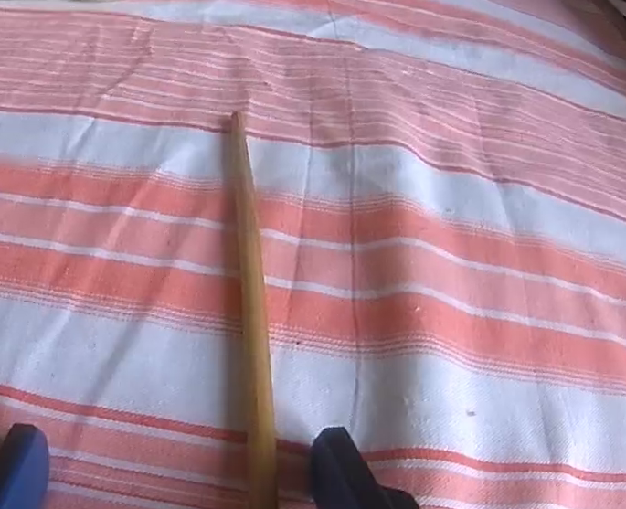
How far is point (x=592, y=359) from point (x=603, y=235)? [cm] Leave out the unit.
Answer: 6.2
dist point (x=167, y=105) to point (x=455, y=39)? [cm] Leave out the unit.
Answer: 16.6
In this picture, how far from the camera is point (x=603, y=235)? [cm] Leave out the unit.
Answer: 19.8
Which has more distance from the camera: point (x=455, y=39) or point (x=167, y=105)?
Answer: point (x=455, y=39)
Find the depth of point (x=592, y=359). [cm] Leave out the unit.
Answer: 15.7
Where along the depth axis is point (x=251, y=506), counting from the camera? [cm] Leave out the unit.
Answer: 11.2
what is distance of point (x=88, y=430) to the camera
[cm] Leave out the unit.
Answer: 11.4
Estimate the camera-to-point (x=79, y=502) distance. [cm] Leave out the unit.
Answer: 10.2
